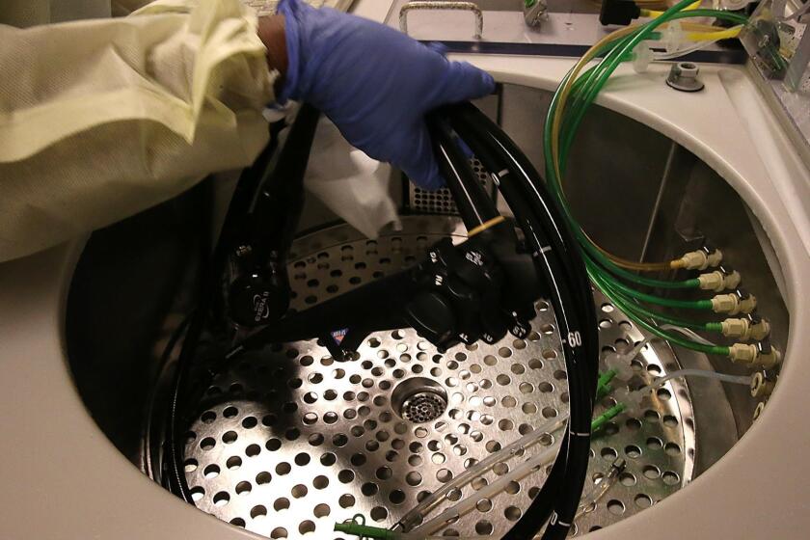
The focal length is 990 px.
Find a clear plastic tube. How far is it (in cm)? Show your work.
Position in the image: (479, 471)
Edges: (398, 525), (566, 413)
Apparent span = √((566 − 398)² + (525 − 413)²) = 202 px
Actual span ≈ 16.7 cm
Depth = focal length × actual span / apparent span = 990 × 16.7 / 202 = 81.8 cm
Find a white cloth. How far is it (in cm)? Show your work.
Position in the image: (350, 182)
Edges: (315, 133), (396, 228)
Apparent span = √((396 − 315)² + (228 − 133)²) = 125 px
Actual span ≈ 11.2 cm
Depth = focal length × actual span / apparent span = 990 × 11.2 / 125 = 88.7 cm
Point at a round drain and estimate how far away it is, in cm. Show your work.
Position in the image: (419, 399)
Edges: (391, 397), (446, 402)
Apparent span = √((446 − 391)² + (402 − 397)²) = 55 px
Actual span ≈ 5.1 cm
Depth = focal length × actual span / apparent span = 990 × 5.1 / 55 = 91.8 cm
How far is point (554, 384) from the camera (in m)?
0.901
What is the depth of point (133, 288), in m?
0.867
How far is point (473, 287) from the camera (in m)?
0.698
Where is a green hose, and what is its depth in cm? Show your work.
Position in the image: (653, 327)
Edges: (588, 273), (727, 355)
Apparent span = √((727 − 588)² + (355 − 273)²) = 161 px
Actual span ≈ 13.6 cm
Depth = focal length × actual span / apparent span = 990 × 13.6 / 161 = 83.6 cm
